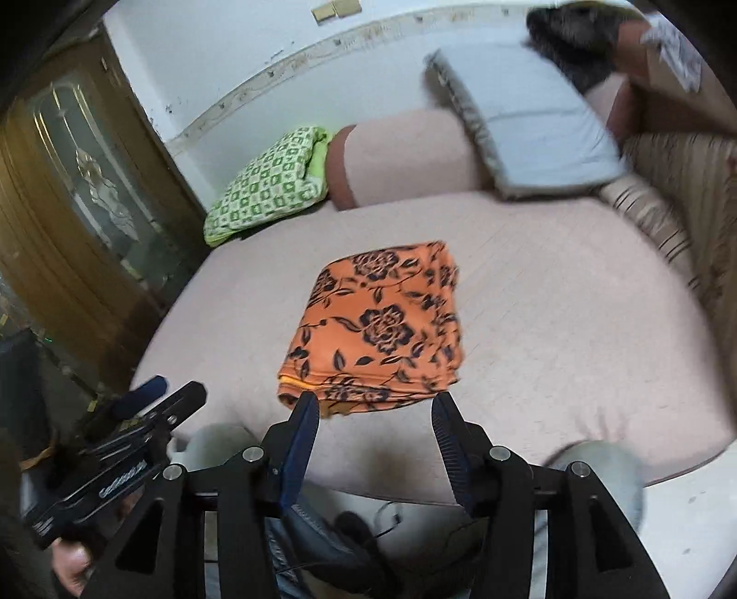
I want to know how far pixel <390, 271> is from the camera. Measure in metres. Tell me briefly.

Approximately 0.431 meters.

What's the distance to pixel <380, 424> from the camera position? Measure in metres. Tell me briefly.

Looks like 0.342 meters.

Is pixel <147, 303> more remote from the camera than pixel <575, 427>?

yes

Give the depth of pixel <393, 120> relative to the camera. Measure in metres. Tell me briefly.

Roughly 0.701 meters from the viewpoint.

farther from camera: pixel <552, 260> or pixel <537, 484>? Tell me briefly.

It would be pixel <552, 260>.

